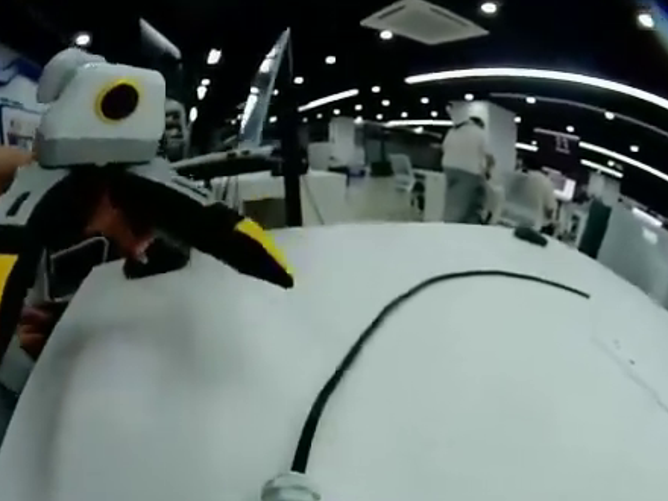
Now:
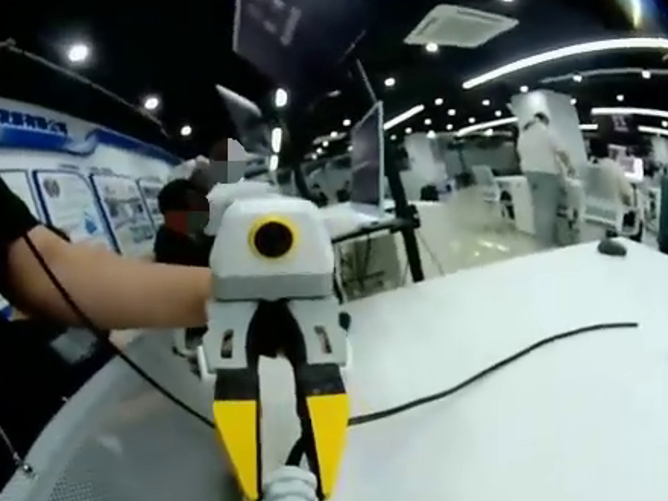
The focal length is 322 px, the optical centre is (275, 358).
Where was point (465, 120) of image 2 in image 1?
[397, 113]
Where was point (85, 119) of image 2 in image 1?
[11, 46]
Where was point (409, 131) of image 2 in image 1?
[337, 112]
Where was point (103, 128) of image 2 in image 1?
[26, 58]
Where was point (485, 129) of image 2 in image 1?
[415, 126]
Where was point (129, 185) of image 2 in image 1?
[36, 122]
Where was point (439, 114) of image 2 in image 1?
[372, 102]
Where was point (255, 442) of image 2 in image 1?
moved
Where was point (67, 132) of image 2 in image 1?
out of view
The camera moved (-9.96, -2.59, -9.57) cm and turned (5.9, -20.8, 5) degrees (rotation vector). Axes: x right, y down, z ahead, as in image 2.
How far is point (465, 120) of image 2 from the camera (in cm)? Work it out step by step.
Match in image 1: (397, 113)
Lens distortion: too large to triangulate
Depth by eye ≈ 370.5 cm
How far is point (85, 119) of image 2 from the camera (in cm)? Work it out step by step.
Match in image 1: (11, 46)
Lens distortion: too large to triangulate
Depth by eye ≈ 213.6 cm
